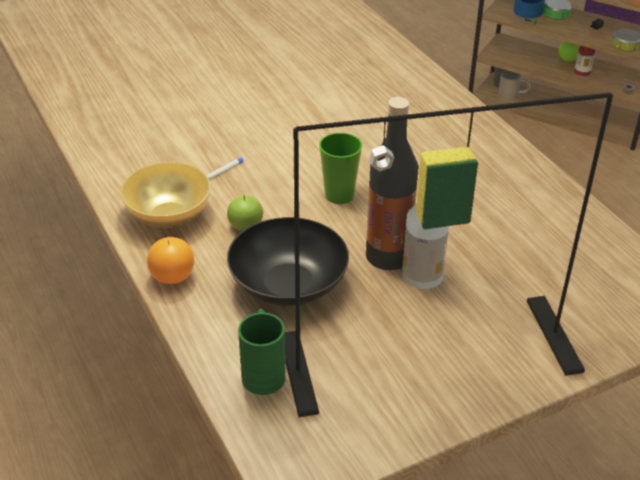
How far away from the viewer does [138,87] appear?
80.36 inches

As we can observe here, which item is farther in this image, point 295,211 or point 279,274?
point 279,274

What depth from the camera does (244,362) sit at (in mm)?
1384

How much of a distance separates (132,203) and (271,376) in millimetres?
481

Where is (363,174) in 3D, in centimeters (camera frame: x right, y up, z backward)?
(8.1, 12.1, -181.7)

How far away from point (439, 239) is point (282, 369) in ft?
1.066

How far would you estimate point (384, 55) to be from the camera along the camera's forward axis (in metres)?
2.148

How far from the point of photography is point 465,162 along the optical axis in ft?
3.954

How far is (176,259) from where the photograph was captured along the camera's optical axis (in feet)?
5.069

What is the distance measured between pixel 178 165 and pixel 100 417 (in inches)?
30.93

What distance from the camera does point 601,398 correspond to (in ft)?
7.570

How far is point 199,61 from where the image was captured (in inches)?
83.59

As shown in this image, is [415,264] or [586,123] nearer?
[415,264]

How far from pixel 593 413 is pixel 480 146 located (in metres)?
0.770

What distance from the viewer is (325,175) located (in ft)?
5.632

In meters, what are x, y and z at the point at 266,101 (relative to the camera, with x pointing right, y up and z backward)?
(-0.109, 0.283, -2.004)

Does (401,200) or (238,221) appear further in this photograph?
(238,221)
